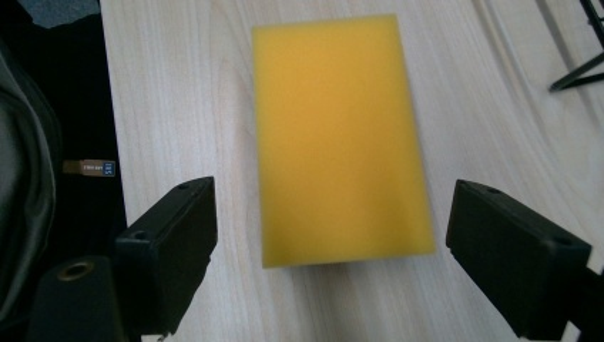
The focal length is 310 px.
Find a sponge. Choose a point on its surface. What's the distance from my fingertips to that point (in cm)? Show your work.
Where the fingertips would meet: pixel (326, 188), depth ≈ 11.2 cm
Sponge: pixel (341, 134), depth ≈ 13.3 cm
Forward = object depth - fingertip depth = 13.3 - 11.2 = 2.1 cm
Right of the fingertips ≈ 0.8 cm
Down from the fingertips ≈ -2.2 cm
Straight-line distance = sqrt(forward^2 + right^2 + down^2) = sqrt(2.1^2 + 0.8^2 + (-2.2)^2) = 3.1 cm
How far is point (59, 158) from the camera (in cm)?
25.5
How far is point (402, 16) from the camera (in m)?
0.18
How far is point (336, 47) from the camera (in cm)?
14.2
